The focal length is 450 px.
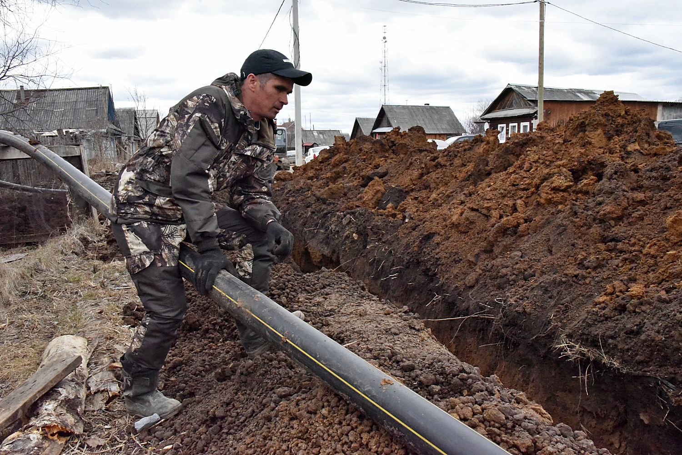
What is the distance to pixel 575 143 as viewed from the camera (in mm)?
4609

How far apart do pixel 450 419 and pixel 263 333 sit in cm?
105

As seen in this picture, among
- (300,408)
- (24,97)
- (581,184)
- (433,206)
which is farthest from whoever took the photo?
(24,97)

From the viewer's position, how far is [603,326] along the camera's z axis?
2814 mm

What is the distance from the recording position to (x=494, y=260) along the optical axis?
3.85 m

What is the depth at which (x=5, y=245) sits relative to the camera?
558cm

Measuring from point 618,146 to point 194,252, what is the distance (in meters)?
4.01

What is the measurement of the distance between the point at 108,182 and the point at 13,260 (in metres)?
3.89

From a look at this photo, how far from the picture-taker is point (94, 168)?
38.9ft

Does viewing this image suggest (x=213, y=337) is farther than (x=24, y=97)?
No

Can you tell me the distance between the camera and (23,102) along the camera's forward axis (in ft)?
18.1

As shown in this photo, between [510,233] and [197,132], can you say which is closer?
[197,132]

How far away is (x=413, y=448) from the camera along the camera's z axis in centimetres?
172

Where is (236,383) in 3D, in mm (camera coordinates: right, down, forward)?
(-628, 941, 2688)

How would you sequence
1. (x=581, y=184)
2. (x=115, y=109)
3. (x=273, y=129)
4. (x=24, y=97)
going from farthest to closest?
(x=115, y=109)
(x=24, y=97)
(x=581, y=184)
(x=273, y=129)

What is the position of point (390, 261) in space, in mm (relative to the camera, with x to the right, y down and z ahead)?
(541, 371, 4855)

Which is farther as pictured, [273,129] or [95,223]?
[95,223]

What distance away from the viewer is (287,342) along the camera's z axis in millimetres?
2197

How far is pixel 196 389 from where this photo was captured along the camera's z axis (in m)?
2.84

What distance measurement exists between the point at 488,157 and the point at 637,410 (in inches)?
130

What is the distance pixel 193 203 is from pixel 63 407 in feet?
4.47

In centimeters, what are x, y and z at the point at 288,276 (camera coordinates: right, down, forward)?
(-53, 49, 445)

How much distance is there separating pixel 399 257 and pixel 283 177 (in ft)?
16.0
